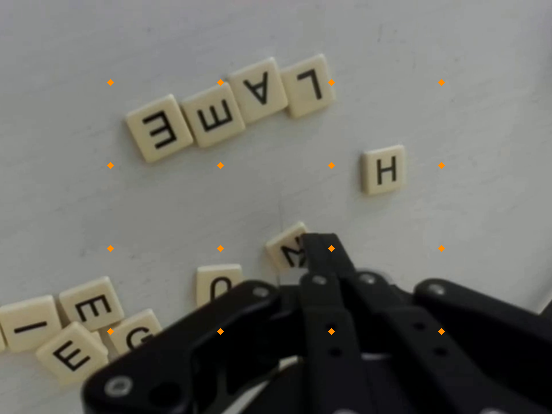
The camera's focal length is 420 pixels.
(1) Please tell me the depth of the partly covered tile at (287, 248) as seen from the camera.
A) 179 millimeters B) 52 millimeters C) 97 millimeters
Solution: A
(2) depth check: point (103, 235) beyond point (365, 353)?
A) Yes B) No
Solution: A
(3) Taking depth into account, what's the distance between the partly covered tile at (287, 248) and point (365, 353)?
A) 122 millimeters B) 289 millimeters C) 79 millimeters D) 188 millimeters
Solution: C
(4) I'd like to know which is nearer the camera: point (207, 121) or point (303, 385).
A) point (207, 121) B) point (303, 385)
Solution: B
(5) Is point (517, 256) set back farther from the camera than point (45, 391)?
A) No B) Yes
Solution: B
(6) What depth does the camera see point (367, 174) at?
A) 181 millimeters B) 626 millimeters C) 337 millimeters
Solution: A
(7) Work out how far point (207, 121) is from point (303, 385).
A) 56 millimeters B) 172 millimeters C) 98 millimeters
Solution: C
